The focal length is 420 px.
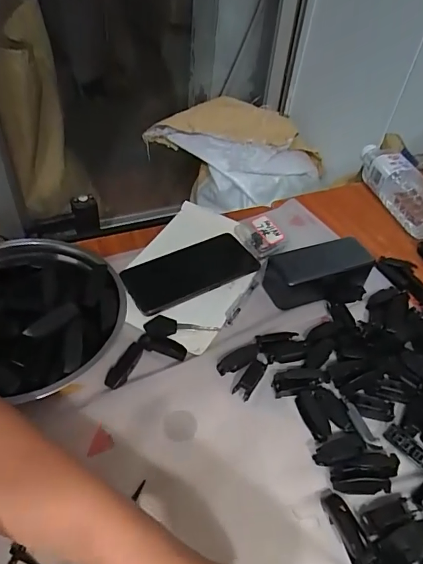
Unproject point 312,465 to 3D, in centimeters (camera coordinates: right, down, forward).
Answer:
(9.3, 16.8, 38.7)

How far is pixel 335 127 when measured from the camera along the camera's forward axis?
4.627 ft

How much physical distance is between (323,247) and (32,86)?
0.919 meters

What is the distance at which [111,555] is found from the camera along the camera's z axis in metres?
0.225

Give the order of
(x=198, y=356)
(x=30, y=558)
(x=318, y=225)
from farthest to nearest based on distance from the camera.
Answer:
(x=318, y=225), (x=198, y=356), (x=30, y=558)

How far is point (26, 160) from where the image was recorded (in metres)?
1.218

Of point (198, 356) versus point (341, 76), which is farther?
point (341, 76)

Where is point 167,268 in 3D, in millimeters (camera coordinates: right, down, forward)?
(-56, -17, 531)

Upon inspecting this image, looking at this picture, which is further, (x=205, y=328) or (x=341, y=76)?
(x=341, y=76)

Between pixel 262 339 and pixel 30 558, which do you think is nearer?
pixel 30 558

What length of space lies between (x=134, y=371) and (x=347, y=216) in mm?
411

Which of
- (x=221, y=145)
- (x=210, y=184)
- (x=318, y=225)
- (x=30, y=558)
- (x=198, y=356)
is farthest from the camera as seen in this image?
(x=210, y=184)

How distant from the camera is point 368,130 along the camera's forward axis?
56.08 inches

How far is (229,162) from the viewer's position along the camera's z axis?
1.116 m

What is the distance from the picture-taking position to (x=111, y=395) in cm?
40.7

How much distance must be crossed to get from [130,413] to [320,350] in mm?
210

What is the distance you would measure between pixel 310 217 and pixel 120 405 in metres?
0.392

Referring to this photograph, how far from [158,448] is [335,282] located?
0.274m

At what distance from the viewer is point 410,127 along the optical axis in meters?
1.256

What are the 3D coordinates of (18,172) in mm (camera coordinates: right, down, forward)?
(-557, -316, 1215)

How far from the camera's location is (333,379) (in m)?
0.439

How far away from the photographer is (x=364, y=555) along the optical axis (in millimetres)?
322

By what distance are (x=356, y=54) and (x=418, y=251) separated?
90.1 cm
